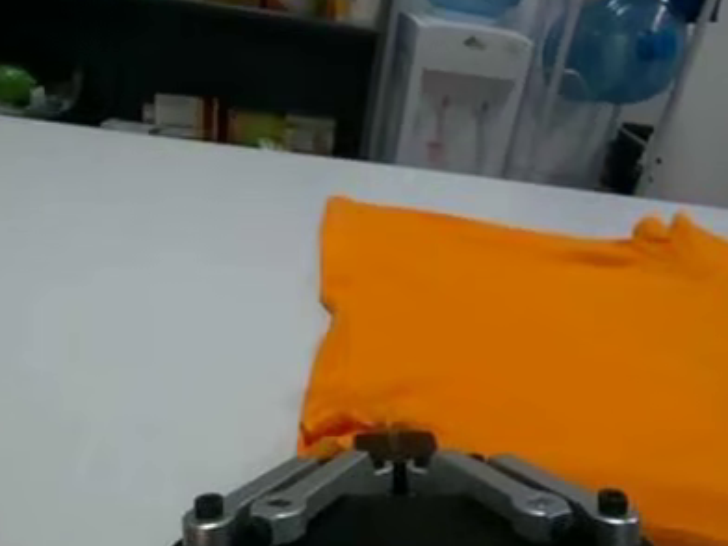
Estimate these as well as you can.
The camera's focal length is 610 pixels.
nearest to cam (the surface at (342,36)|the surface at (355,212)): The surface at (355,212)
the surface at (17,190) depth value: 0.53m
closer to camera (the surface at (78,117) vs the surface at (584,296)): The surface at (584,296)
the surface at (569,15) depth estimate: 1.53m
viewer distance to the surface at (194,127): 1.77m
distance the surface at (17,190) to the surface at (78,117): 1.41m
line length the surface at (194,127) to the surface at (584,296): 1.50m
